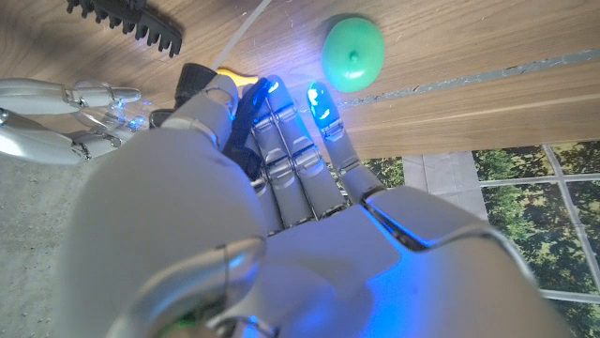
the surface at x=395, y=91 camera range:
34.1 centimetres
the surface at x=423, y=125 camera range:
41.9 centimetres
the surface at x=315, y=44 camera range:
27.4 centimetres
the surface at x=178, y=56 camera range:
31.4 centimetres
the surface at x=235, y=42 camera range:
28.3 centimetres
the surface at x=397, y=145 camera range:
51.2 centimetres
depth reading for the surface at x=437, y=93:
33.6 centimetres
